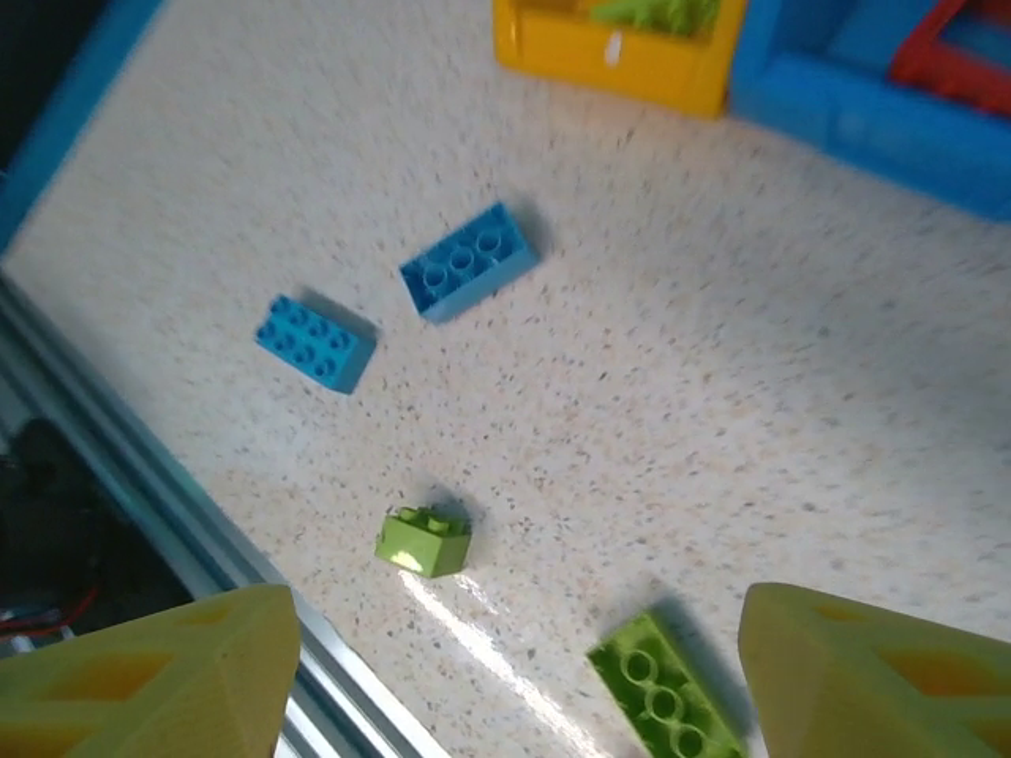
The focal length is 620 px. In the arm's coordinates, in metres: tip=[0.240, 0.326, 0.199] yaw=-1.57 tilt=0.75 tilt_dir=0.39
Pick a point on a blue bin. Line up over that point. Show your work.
Blue bin: at (809, 78)
Where the gripper would land: (661, 554)
Offset right in the picture ≈ 0.071 m
Offset up in the picture ≈ 0.174 m
Picture right, in the arm's axes = (cos(yaw), sin(yaw)) = (cos(-1.57), sin(-1.57)) = (0.001, -1.000)
Picture up, in the arm's axes = (-sin(yaw), cos(yaw)) = (1.000, 0.001)
Move = offset right · picture right + offset up · picture up = 0.071 · (0.001, -1.000) + 0.174 · (1.000, 0.001) = (0.174, -0.071) m
Target = tip + move = (0.240, 0.326) + (0.174, -0.071) = (0.414, 0.255) m
Length of the move = √(0.174² + (-0.071)²) = 0.188 m
Already lined up (within 0.02 m)? 0.188 ≥ 0.02, so no
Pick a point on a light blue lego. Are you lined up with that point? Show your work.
Light blue lego: at (485, 253)
Where the gripper would land: (661, 554)
Offset right in the picture ≈ -0.074 m
Offset up in the picture ≈ 0.143 m
Picture right, in the arm's axes = (cos(yaw), sin(yaw)) = (cos(-1.57), sin(-1.57)) = (0.001, -1.000)
Picture up, in the arm's axes = (-sin(yaw), cos(yaw)) = (1.000, 0.001)
Move = offset right · picture right + offset up · picture up = -0.074 · (0.001, -1.000) + 0.143 · (1.000, 0.001) = (0.143, 0.074) m
Target = tip + move = (0.240, 0.326) + (0.143, 0.074) = (0.383, 0.400) m
Length of the move = √(0.143² + 0.074²) = 0.161 m
Lined up (within 0.02 m)? 0.161 ≥ 0.02, so no
